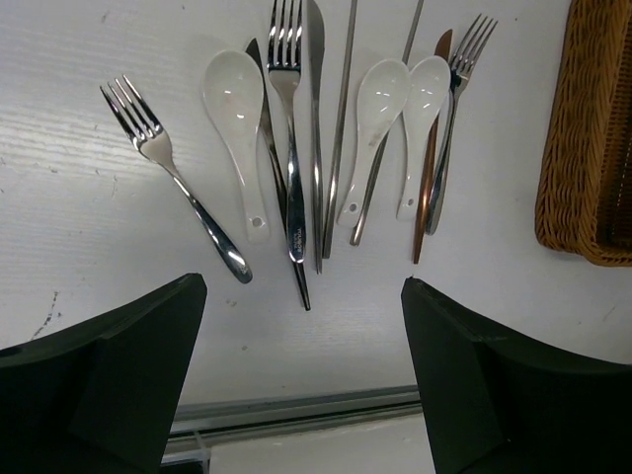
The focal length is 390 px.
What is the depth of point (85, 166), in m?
0.251
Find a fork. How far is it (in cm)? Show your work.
Pixel: (145, 132)
Edge pixels: (111, 84), (250, 281)
Apparent span = sqrt((250 - 111)^2 + (281 - 84)^2) = 241 px
True span ≈ 16.5 cm
Depth = focal length * true span / apparent span = 390 * 16.5 / 241 = 26.7 cm
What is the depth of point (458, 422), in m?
0.091
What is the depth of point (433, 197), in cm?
35.4
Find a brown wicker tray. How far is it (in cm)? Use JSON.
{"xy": [585, 193], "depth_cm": 35.2}
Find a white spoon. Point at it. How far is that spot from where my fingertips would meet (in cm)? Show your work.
Where the fingertips would meet: at (300, 284), depth ≈ 14.9 cm
White spoon: at (385, 88), depth ≈ 30.5 cm
Ahead = object depth - fingertip depth = 30.5 - 14.9 = 15.6 cm
Right of the fingertips ≈ 6.1 cm
Down from the fingertips ≈ -13.7 cm
Straight-line distance = sqrt(ahead^2 + right^2 + down^2) = sqrt(15.6^2 + 6.1^2 + (-13.7)^2) = 21.6 cm
